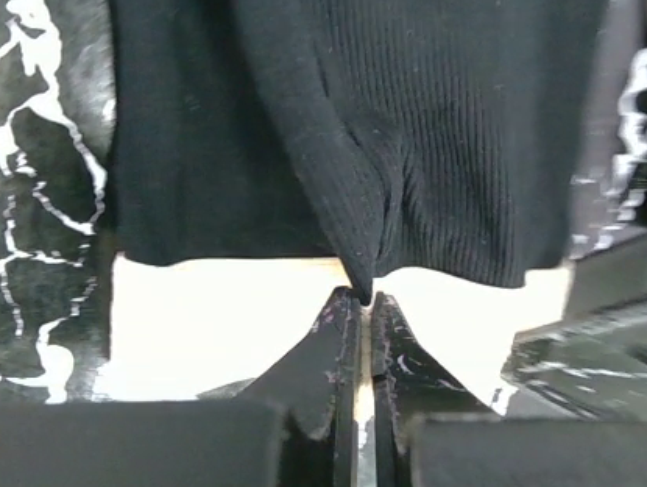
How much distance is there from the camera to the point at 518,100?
0.185m

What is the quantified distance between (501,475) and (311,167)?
0.401ft

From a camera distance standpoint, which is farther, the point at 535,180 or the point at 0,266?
the point at 535,180

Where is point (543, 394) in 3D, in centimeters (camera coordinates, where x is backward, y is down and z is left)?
(-16.0, 4.1, -5.9)

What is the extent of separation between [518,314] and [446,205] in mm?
57

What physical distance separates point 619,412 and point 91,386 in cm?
13.5

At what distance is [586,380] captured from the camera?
0.501ft

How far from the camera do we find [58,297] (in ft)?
0.492

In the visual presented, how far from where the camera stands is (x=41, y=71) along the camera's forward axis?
0.135 m

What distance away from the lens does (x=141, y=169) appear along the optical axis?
148 mm

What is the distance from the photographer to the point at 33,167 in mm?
140

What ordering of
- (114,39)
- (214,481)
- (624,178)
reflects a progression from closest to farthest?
(214,481) < (114,39) < (624,178)

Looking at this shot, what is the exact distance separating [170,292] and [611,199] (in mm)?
170

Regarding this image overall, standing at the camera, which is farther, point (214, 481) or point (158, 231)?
point (158, 231)

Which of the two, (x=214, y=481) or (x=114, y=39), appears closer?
(x=214, y=481)

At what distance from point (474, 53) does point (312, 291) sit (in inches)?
3.22

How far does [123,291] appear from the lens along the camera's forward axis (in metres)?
0.155

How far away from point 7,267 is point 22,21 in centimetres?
5.4

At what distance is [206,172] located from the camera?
0.154 meters

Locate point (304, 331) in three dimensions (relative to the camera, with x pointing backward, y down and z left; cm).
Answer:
(-11.5, 1.6, 0.3)

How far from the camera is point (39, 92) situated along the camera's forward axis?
0.136 m

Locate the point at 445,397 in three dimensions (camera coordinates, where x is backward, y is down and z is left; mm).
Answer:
(-84, 21, -17)

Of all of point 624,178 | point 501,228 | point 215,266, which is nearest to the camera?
point 215,266
